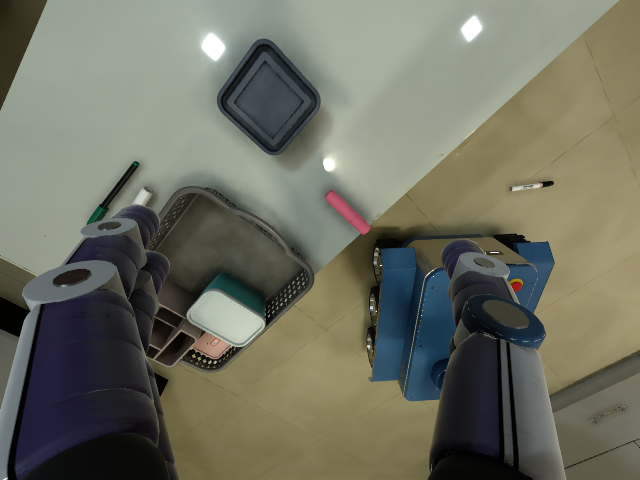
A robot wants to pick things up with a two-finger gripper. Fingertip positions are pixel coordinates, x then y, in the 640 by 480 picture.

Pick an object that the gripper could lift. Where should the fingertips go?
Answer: [[338, 218], [356, 201]]

